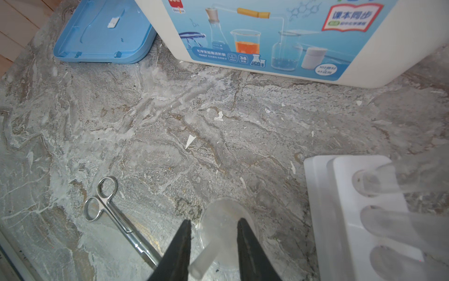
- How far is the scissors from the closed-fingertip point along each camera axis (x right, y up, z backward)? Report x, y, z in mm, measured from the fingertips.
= [-73, -70, -82]
